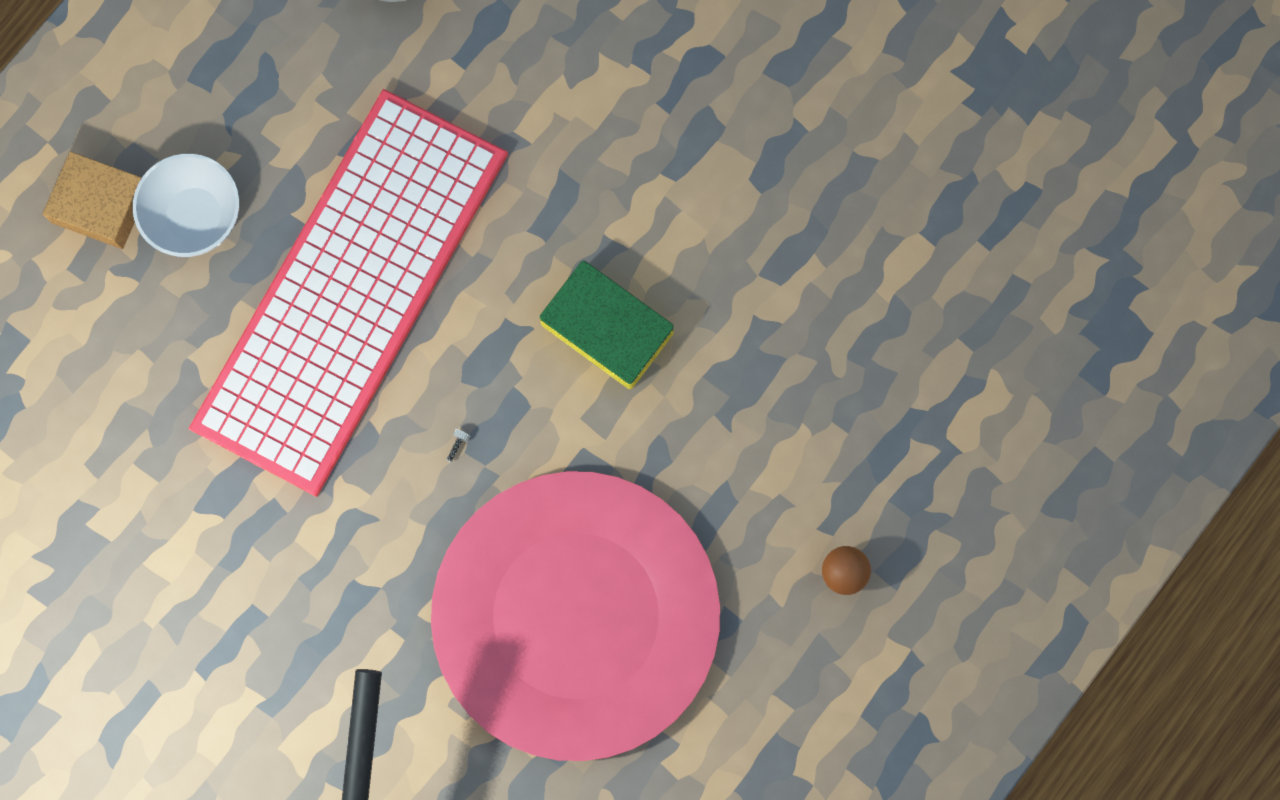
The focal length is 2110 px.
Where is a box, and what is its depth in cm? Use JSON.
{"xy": [93, 200], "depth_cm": 190.2}
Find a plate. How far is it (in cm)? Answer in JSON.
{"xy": [575, 616], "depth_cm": 185.9}
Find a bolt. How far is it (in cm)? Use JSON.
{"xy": [457, 443], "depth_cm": 188.2}
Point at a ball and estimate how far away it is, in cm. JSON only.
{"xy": [846, 570], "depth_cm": 182.6}
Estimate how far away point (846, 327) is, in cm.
190.9
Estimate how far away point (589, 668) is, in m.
1.850
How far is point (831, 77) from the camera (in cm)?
195.2
